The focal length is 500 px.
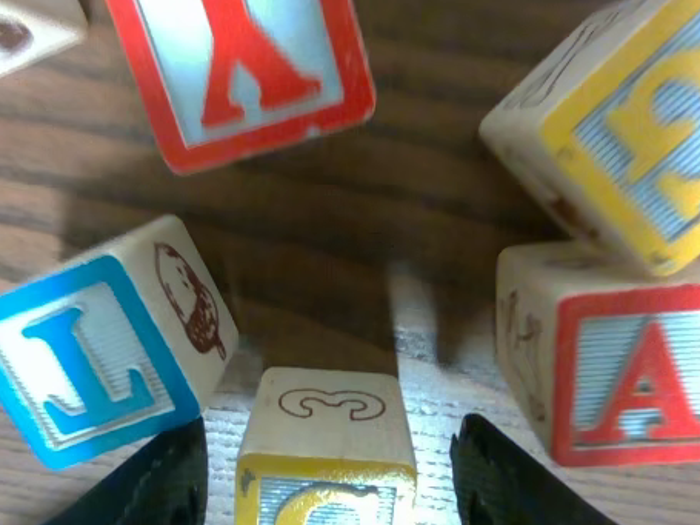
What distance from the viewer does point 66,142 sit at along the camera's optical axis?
0.096m

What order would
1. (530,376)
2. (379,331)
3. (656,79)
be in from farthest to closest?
(379,331) > (530,376) > (656,79)

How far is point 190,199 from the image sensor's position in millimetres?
99

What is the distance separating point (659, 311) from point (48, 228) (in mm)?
111

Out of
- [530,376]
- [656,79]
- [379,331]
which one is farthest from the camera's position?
[379,331]

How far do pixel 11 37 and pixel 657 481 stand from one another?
0.520ft

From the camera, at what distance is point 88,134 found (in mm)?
95

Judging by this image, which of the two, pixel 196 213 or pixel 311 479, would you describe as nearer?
pixel 311 479

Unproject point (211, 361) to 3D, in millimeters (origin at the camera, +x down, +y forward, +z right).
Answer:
(17, 87, -25)

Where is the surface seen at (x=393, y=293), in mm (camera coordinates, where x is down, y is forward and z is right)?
(6, 105, 9)

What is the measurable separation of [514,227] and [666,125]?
37 millimetres

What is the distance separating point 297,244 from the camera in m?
0.102

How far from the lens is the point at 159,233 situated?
0.088m

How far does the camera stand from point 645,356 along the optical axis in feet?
0.249

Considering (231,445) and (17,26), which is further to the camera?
(231,445)

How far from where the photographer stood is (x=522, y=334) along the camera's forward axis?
89 millimetres

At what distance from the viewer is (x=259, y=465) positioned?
79mm

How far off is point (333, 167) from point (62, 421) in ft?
0.212

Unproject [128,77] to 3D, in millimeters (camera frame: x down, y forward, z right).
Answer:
(-35, 93, -42)

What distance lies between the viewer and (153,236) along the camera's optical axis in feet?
0.276
